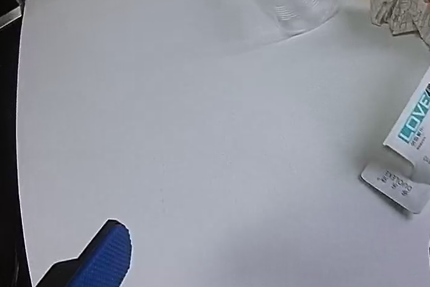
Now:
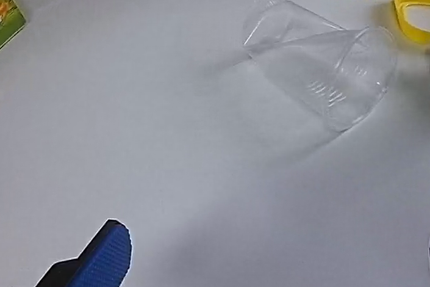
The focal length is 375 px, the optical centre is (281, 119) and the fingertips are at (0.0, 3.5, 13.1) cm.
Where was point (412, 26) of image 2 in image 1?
out of view
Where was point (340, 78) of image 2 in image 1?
[301, 4]
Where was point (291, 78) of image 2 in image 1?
[268, 2]
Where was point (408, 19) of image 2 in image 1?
out of view
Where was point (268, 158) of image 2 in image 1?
[238, 47]
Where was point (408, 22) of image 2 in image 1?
out of view
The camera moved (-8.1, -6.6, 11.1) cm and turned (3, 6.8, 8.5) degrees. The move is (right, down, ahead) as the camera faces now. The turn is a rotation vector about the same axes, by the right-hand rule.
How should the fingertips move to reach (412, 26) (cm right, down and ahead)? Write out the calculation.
Same point in image 1: out of view, so can't triangulate
Depth ≈ 28.1 cm
Right of the camera ≈ 10.5 cm
Down from the camera ≈ -7.4 cm
From the fingertips = (right, down, depth) - fingertips = (10.5, -7.4, 28.1) - (0.0, 3.5, 13.1) = (10.5, -10.9, 15.0) cm
Would the fingertips close on that exact spot? no
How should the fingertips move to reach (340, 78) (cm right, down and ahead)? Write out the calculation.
Same point in image 1: (301, 4)
Lens distortion: small
Corrected for the turn = (301, 4) rotated by (-3, -6.8, -8.5) degrees = (241, 26)
Disparity in x = 241 - 340 = -99 px
Pixels from centre = 241 - 281 = -40 px
Depth = (focal length · move right - pixels from centre · move ahead) / disparity = (375 · (-8.1) - (-40) · 11.1) / (-99) = (-3037.5 - (-444)) / (-99) = -2593.5 / (-99) = 26.2 cm
Right of the camera = (x - centre x) · depth / focal length = (340 - 281) · 26.2 / 375 = 4.1 cm
Down from the camera = (y - centre y) · depth / focal length = (78 - 119) · 26.2 / 375 = -2.9 cm
From the fingertips = (right, down, depth) - fingertips = (4.1, -2.9, 26.2) - (0.0, 3.5, 13.1) = (4.1, -6.4, 13.1) cm
Would the fingertips close on that exact spot? no
